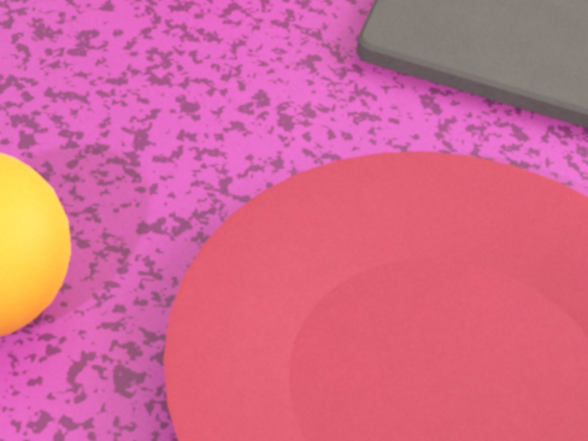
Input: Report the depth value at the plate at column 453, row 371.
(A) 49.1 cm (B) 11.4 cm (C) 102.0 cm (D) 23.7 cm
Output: (A) 49.1 cm
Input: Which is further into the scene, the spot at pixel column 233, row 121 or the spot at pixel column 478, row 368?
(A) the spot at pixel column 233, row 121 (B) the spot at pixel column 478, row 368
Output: (A) the spot at pixel column 233, row 121
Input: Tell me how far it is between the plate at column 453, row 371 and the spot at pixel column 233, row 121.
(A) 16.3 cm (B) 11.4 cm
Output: (A) 16.3 cm
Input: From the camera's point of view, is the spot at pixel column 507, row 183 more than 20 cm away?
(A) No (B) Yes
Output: (B) Yes
